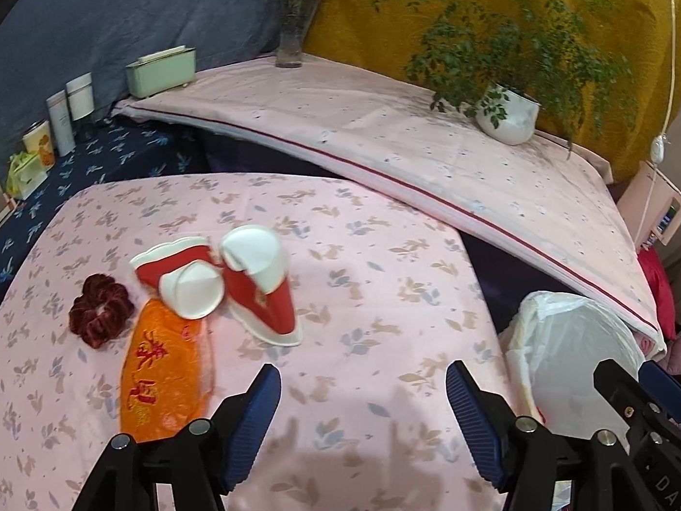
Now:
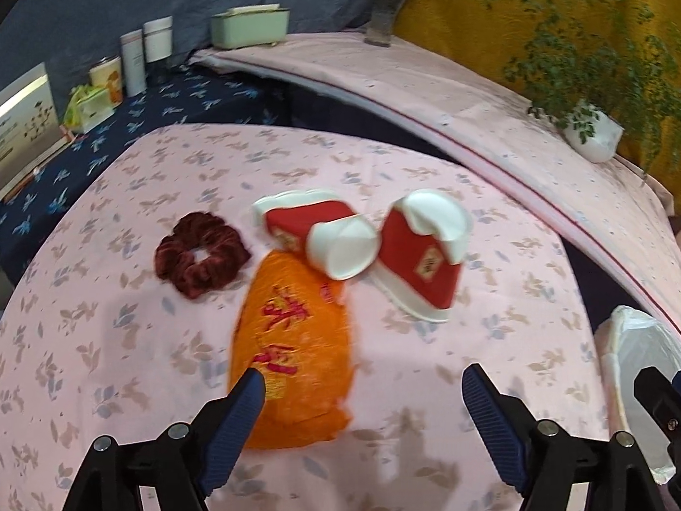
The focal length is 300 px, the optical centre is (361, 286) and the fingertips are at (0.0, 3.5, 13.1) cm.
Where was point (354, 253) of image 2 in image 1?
[200, 294]
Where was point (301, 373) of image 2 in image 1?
[158, 402]
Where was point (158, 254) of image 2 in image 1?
[70, 314]
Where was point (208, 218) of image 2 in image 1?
[101, 279]
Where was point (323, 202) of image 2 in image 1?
[186, 250]
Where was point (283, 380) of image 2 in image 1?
[148, 408]
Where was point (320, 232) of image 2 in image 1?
[165, 281]
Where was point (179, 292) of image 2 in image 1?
[87, 344]
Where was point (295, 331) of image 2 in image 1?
[155, 368]
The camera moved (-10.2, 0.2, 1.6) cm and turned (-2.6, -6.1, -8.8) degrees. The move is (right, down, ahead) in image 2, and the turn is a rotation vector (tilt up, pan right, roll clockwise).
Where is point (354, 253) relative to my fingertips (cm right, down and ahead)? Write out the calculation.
In image 1: (200, 294)
Lens distortion: too large to triangulate
Estimated depth ≈ 21.9 cm
Right of the camera = (x - centre x) * depth / focal length = (354 - 361) * 21.9 / 300 = -0.5 cm
Down from the camera = (y - centre y) * depth / focal length = (253 - 286) * 21.9 / 300 = -2.4 cm
Offset = (right, down, depth) - fingertips = (-0.5, -2.4, 21.9) - (0.0, 3.5, 13.1) = (-0.5, -5.9, 8.8) cm
Between the fingers? no
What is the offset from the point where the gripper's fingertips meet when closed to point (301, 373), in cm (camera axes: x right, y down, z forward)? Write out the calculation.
In image 1: (158, 402)
Lens distortion: too large to triangulate
Estimated depth ≈ 17.0 cm
Right of the camera ≈ -3.6 cm
Down from the camera ≈ 5.2 cm
Offset = (right, down, depth) - fingertips = (-3.6, 5.2, 17.0) - (0.0, 3.5, 13.1) = (-3.6, 1.7, 3.9) cm
Between the fingers? no
